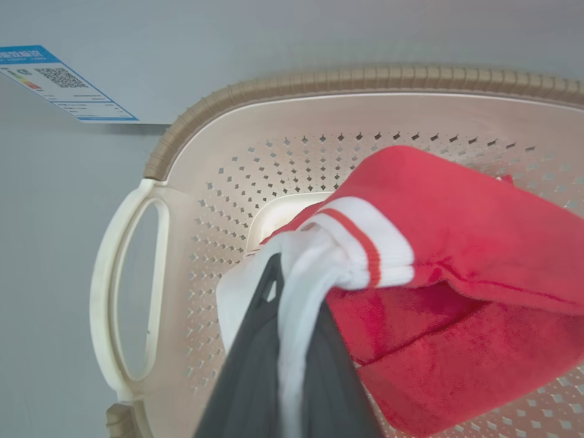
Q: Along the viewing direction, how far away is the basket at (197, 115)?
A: 6.4 in
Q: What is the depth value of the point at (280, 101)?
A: 6.8 in
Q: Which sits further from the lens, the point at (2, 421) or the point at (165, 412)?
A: The point at (2, 421)
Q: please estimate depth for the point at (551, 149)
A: 6.8 in
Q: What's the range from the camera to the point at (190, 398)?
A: 6.4 in
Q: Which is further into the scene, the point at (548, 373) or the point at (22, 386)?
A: The point at (22, 386)
